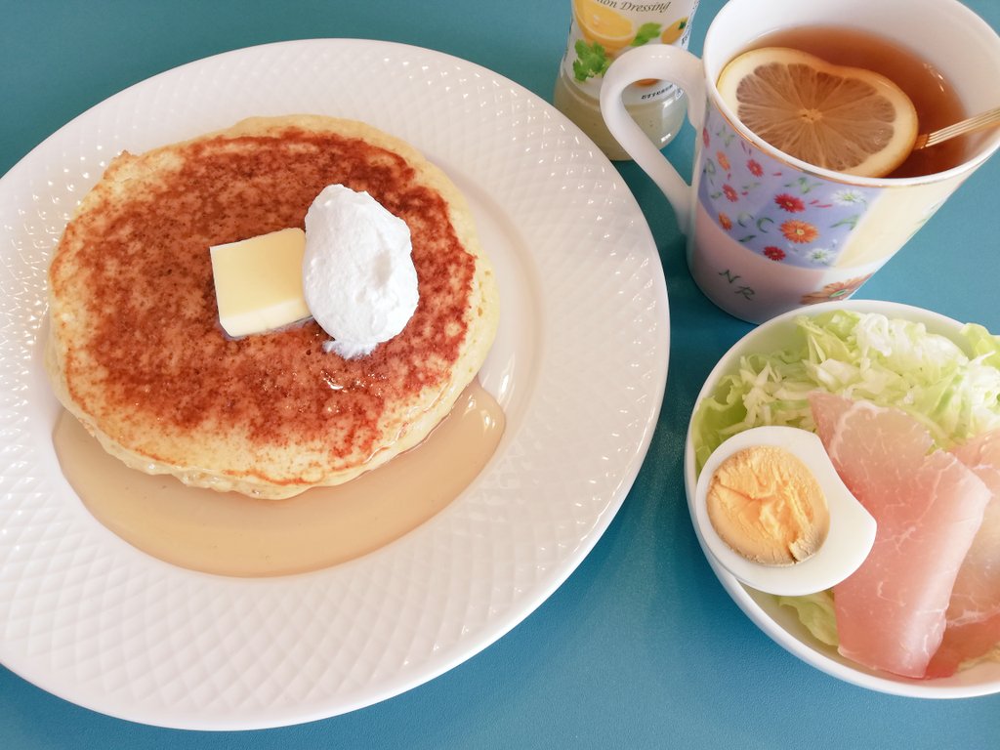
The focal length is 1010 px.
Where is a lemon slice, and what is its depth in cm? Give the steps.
Pixel: (821, 111)
Opposite edges: (723, 73), (911, 143)
Span in the image = √((911 - 723)² + (143 - 73)²) = 201 px
Real span ≈ 6.1 cm
Distance from the camera = focal length × real span / span in the image = 1010 × 6.1 / 201 = 30.7 cm
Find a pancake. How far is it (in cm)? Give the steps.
Pixel: (262, 379)
Opposite edges: (50, 327), (494, 291)
Span in the image = √((494 - 50)² + (327 - 291)²) = 445 px
Real span ≈ 13.7 cm
Distance from the camera = focal length × real span / span in the image = 1010 × 13.7 / 445 = 31.1 cm
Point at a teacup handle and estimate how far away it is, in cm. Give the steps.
Pixel: (633, 134)
Opposite edges: (647, 46), (683, 232)
Span in the image = √((683 - 647)² + (232 - 46)²) = 189 px
Real span ≈ 5.8 cm
Distance from the camera = focal length × real span / span in the image = 1010 × 5.8 / 189 = 31.0 cm
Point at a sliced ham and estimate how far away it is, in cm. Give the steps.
Pixel: (905, 532)
Opposite edges: (889, 410), (911, 676)
Span in the image = √((911 - 889)² + (676 - 410)²) = 267 px
Real span ≈ 7.2 cm
Distance from the camera = focal length × real span / span in the image = 1010 × 7.2 / 267 = 27.2 cm
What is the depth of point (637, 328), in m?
0.32
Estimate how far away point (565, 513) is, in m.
0.29
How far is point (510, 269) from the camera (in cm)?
34.1
